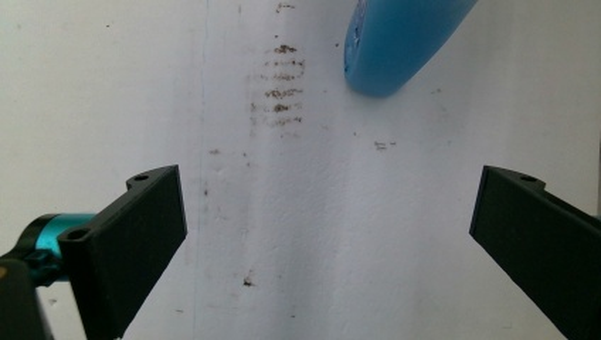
far object the spot at pixel (51, 68) vs the bottle @ (397, 43): spot at pixel (51, 68)
the spot at pixel (167, 78) range from camera (centimetres): 23.8
range the bottle @ (397, 43) to the spot at pixel (227, 163) (centimetres): 14.8
real distance the spot at pixel (265, 221) to the spot at pixel (167, 78) (centimetres): 13.4
the spot at pixel (155, 148) camera distance (centimetres): 23.7
depth of the spot at pixel (424, 152) (centimetres): 23.0
the spot at pixel (265, 221) z-depth (centimetres): 23.4
